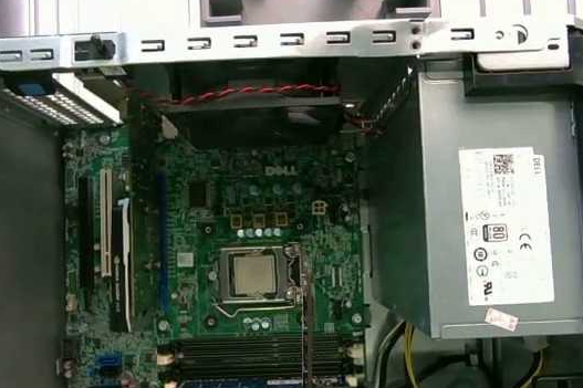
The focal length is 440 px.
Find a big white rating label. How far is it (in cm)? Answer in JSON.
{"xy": [503, 180], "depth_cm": 21.7}
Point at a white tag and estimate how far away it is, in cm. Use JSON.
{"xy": [498, 318], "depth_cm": 21.4}
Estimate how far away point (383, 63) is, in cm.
22.0
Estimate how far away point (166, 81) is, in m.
0.226
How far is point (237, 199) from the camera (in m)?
0.360
